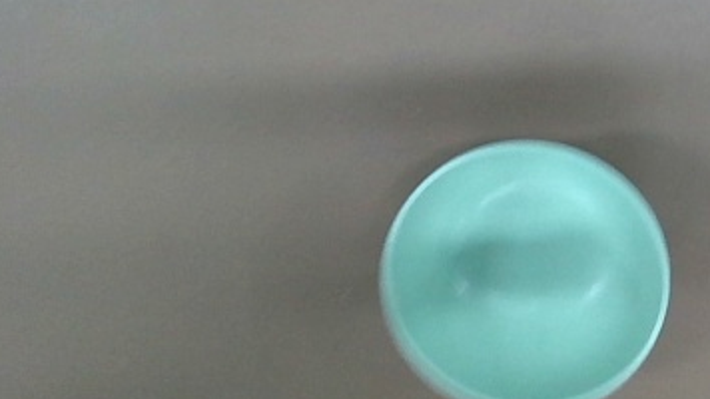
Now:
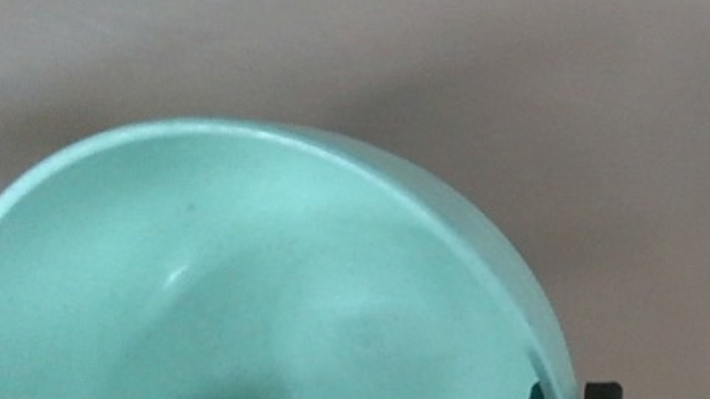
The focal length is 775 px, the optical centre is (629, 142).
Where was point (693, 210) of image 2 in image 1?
[176, 226]
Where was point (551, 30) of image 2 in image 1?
[63, 30]
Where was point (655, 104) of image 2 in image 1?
[151, 120]
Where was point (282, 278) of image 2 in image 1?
out of view
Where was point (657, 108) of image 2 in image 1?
[153, 124]
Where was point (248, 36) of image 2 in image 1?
out of view
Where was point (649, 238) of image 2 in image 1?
[132, 244]
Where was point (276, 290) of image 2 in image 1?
out of view
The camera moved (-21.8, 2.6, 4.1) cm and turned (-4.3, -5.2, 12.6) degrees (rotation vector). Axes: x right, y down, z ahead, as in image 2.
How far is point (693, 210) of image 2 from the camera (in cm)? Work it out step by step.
Same point in image 1: (176, 226)
Lens distortion: small
With the camera's turn undone = (176, 226) rotated by (4.3, 5.2, -12.6) degrees = (290, 249)
Parallax in x = 290 − 693 = -403 px
Pixels from centre = 290 − 629 = -339 px
Depth = (focal length × move right − pixels from centre × move ahead) / parallax = (775 × (-21.8) − (-339) × 4.1) / (-403) = (-16895 − (-1389.9)) / (-403) = -15505.1 / (-403) = 38.5 cm
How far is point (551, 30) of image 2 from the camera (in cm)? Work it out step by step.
Same point in image 1: (63, 30)
Lens distortion: too large to triangulate
Depth by eye ≈ 35.8 cm
